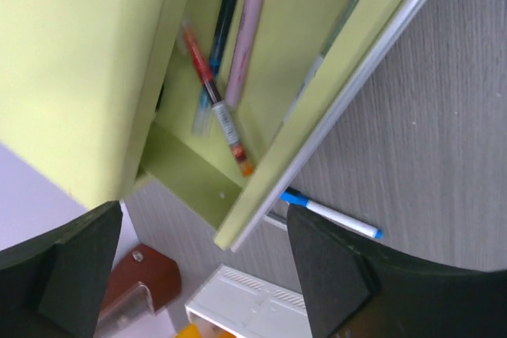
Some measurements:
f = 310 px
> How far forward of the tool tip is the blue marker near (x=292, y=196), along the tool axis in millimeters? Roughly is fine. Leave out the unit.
101
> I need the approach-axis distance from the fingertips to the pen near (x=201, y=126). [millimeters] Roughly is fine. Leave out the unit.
107
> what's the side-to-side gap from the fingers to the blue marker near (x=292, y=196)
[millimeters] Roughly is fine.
92 right
